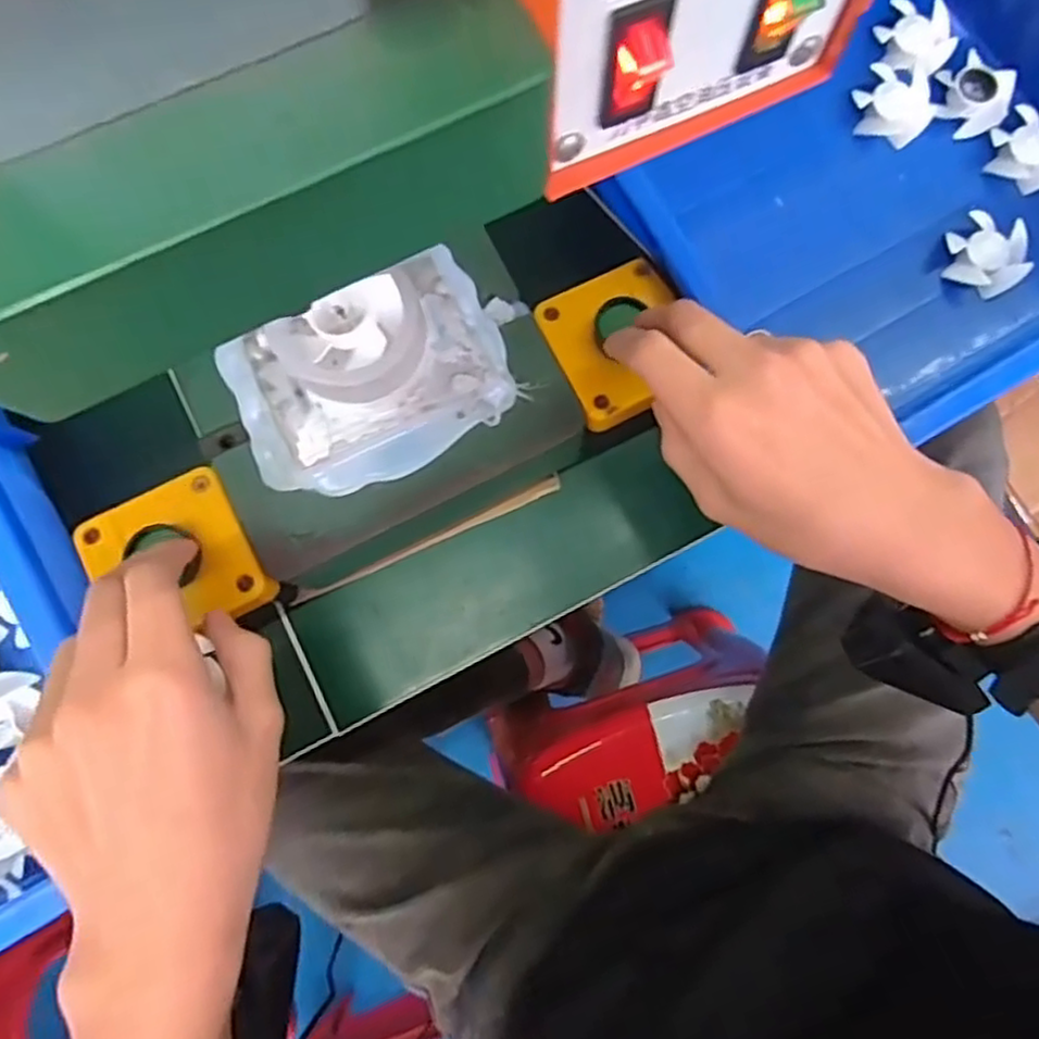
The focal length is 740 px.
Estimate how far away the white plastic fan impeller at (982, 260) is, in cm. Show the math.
Edges: (943, 269), (1033, 268)
True span ≈ 5.1 cm
Apparent span = √((1033 - 943)² + (269 - 268)²) = 90 px
Distance = focal length · true span / apparent span = 740 · 5.1 / 90 = 41.9 cm
